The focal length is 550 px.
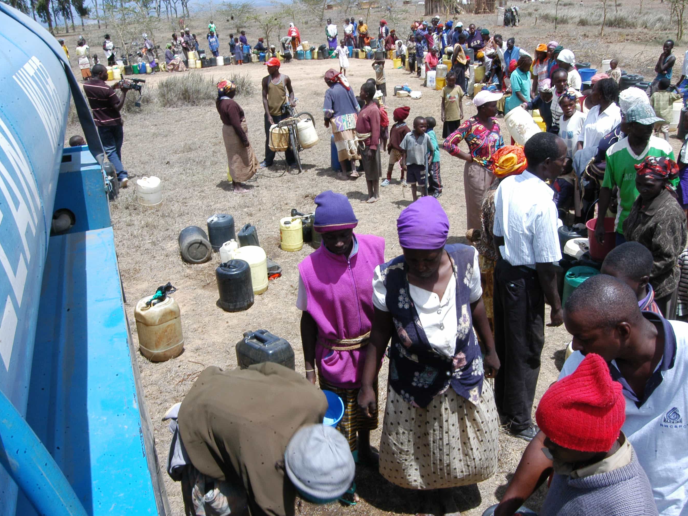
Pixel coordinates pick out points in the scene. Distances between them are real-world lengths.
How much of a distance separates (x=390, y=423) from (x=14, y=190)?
2094 millimetres

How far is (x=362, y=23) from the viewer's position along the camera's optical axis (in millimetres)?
28878

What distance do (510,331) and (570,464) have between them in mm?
1816

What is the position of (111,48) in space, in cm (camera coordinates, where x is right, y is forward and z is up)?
(-1042, 2467, 940)

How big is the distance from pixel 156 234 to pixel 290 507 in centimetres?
620

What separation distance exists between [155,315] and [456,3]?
35060 mm

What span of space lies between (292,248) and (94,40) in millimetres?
36722

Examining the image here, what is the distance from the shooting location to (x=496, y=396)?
3.80 metres

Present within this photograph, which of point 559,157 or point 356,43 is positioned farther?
point 356,43

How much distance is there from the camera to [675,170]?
3404 millimetres

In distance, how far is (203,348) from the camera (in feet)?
16.5

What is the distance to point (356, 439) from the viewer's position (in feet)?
10.8

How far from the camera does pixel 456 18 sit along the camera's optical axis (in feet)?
113

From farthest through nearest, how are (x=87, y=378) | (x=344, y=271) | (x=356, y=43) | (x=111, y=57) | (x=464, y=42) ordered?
(x=356, y=43), (x=111, y=57), (x=464, y=42), (x=344, y=271), (x=87, y=378)

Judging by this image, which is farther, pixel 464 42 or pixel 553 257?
pixel 464 42

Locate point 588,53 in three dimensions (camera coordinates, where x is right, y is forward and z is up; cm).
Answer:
(878, 1946, 734)

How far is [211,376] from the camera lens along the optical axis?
2.20 metres

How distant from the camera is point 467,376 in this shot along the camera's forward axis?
2.68 m

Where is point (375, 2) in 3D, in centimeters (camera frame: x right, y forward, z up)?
(262, 4528, 2119)

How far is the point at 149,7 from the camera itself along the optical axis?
3470 centimetres

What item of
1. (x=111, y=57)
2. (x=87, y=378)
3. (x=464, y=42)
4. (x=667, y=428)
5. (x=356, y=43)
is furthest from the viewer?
(x=356, y=43)

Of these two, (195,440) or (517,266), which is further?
(517,266)

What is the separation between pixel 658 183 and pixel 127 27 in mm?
31565
